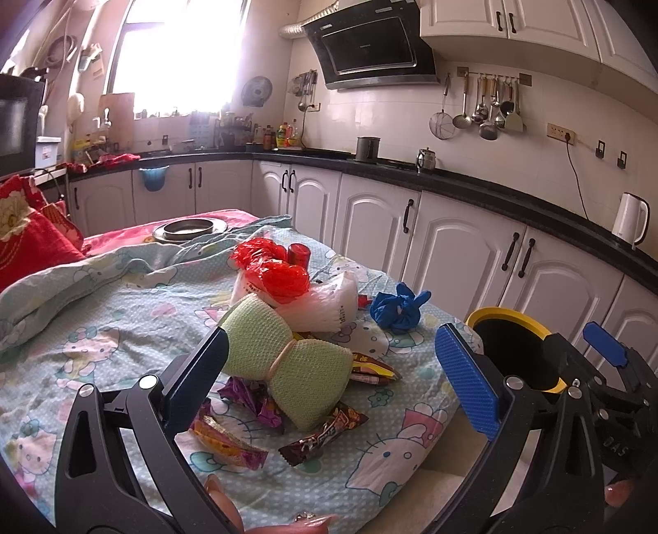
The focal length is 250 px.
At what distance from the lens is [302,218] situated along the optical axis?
1.365 metres

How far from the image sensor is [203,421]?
0.510ft

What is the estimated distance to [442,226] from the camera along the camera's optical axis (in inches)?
31.83

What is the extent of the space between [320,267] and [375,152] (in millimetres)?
1088

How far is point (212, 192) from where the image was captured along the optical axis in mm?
1489

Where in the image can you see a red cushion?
(29,234)

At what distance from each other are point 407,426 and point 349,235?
0.986m

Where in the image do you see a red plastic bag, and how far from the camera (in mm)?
(275, 270), 245 mm

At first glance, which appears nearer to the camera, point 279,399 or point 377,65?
point 279,399

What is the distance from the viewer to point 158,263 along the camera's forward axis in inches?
14.65

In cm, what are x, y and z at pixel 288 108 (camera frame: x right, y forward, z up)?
(-37.1, 205.0, 143.9)

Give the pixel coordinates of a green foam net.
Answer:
(288, 365)

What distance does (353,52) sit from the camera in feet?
4.062

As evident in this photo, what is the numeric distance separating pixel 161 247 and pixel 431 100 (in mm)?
1499

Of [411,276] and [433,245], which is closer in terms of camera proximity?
[433,245]

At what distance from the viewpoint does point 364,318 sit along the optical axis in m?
0.356

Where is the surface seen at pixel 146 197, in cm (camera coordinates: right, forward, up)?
(-106.8, 117.5, 37.7)

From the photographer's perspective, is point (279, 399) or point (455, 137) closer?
point (279, 399)

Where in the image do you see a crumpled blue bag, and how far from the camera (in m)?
[397, 308], 0.342 m

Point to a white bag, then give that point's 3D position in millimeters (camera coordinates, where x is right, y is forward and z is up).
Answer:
(324, 305), at (-4, 265, -46)

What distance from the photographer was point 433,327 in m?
0.347

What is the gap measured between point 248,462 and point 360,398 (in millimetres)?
122

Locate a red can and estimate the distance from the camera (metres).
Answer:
[298, 254], 0.317 metres
